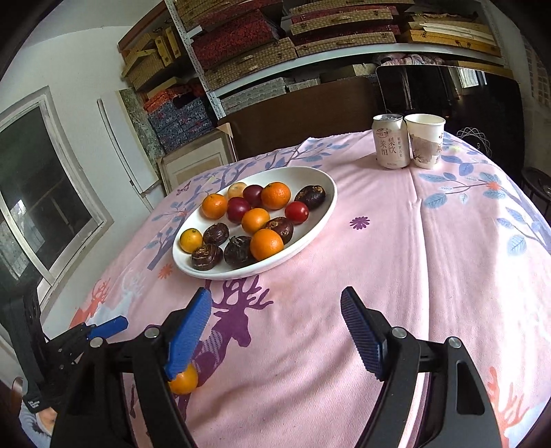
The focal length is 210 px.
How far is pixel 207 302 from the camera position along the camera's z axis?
110 millimetres

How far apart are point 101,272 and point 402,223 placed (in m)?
1.452

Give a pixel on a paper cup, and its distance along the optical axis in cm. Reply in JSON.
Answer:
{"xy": [425, 140], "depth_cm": 24.8}

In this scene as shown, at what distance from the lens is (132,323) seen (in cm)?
24.7

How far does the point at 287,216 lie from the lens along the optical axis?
0.901 ft

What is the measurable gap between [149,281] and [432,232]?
42.0 centimetres

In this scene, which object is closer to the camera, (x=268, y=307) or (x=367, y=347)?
(x=367, y=347)

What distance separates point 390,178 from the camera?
299 millimetres

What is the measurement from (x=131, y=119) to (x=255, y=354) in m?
1.700

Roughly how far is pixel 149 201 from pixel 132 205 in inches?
6.25

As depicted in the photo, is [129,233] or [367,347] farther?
[129,233]

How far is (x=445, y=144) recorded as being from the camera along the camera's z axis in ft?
0.995

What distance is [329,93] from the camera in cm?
87.8

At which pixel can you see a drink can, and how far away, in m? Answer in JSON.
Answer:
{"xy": [391, 141], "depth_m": 0.286}

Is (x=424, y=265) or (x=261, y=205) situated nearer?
(x=424, y=265)

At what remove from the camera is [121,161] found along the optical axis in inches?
43.36

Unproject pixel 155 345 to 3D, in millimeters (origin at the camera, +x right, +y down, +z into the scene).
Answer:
(-47, 43, 64)

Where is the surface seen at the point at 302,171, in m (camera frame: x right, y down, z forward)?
(0.044, -0.109, 0.351)

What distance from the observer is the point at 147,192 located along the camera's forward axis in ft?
4.338
